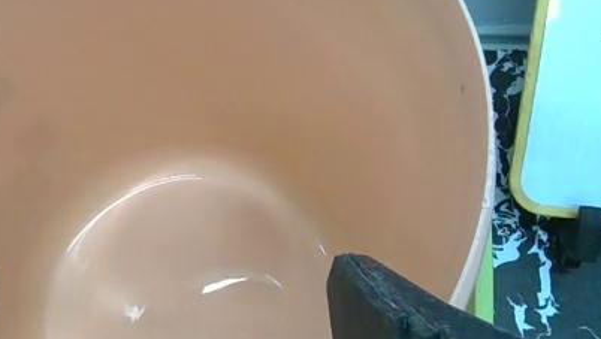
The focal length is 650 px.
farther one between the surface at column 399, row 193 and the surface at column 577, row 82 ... The surface at column 577, row 82
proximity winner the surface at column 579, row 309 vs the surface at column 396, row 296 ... The surface at column 396, row 296
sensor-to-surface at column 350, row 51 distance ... 24.8 centimetres
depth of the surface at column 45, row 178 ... 34.2 centimetres
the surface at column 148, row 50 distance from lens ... 31.3 centimetres
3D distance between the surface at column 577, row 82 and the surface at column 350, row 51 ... 19.4 centimetres
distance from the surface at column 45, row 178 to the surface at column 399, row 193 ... 20.4 centimetres
